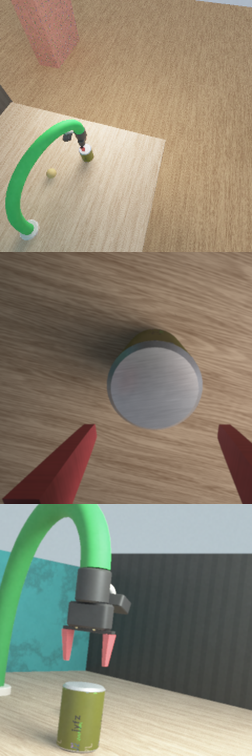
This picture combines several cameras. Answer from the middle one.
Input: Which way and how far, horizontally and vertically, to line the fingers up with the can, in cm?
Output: Left: 0.2cm and up: 1.6cm.
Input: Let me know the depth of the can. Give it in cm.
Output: 14.3cm.
